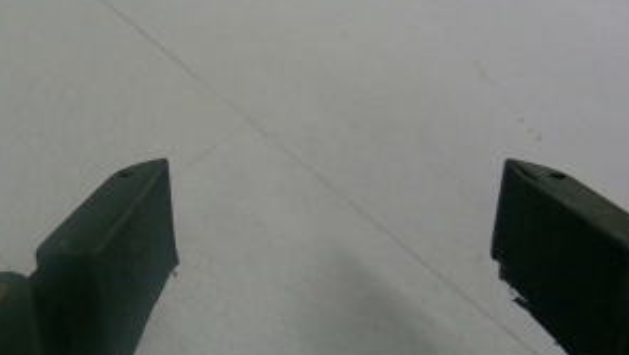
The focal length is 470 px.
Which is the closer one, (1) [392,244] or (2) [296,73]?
(1) [392,244]

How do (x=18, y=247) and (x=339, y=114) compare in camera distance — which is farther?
(x=339, y=114)

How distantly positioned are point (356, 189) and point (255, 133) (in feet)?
0.14

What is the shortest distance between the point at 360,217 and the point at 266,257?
0.03 m

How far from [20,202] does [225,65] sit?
9.2 centimetres

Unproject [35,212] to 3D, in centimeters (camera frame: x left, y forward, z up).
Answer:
(9.4, 15.1, -1.2)

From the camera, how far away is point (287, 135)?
173mm

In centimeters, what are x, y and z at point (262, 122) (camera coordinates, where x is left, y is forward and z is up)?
(2.0, 17.5, 2.1)

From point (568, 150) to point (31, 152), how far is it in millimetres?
197

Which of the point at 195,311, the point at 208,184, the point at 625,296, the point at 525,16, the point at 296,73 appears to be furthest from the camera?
the point at 525,16

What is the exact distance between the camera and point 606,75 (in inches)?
7.77

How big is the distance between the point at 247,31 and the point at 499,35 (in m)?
0.11

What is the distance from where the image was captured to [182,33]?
20.0 centimetres

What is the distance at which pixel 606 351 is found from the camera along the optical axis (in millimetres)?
75

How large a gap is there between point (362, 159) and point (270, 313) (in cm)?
6.3

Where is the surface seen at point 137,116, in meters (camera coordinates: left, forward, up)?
(0.068, 0.174, 0.023)

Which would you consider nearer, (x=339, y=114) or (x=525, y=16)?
(x=339, y=114)

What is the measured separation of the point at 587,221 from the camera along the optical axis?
77 mm

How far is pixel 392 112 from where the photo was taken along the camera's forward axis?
181 millimetres

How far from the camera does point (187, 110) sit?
0.18 metres

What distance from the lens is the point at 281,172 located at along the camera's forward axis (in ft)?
0.54

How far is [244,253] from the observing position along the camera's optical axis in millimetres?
148

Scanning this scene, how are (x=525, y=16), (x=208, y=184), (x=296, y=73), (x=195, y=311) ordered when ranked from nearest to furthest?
1. (x=195, y=311)
2. (x=208, y=184)
3. (x=296, y=73)
4. (x=525, y=16)
